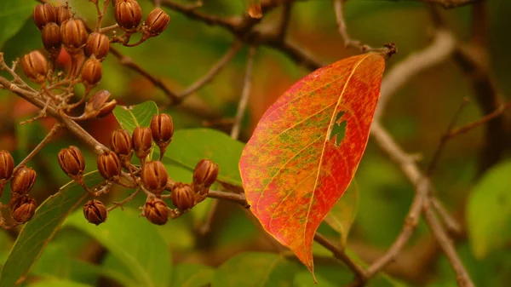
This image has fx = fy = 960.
<question>How wide is the green leaf located at column 206, row 149 where the fingers would close on it (mm)? Format: JSON</question>
<answer>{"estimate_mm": 22}</answer>
<question>What depth would a depth sensor at the camera report for the orange leaf located at column 311, row 150 (mm)? Format: JSON</question>
<answer>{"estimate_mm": 265}</answer>
<question>What does the dried seed capsule located at column 162, row 130 measure lengthwise (mm)? Format: JSON</question>
<answer>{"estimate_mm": 11}</answer>
<question>What's the minimum gripper opening that fits around the dried seed capsule located at column 162, row 130 (mm)? Format: JSON</question>
<answer>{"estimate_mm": 6}</answer>
<question>the orange leaf located at column 311, row 150 how wide
Measure in mm. Format: JSON</question>
<answer>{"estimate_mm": 30}</answer>
<question>How do the dried seed capsule located at column 162, row 130 and the green leaf located at column 206, row 149 compare, which is closer to the camera? Format: JSON</question>
<answer>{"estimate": "dried seed capsule"}</answer>
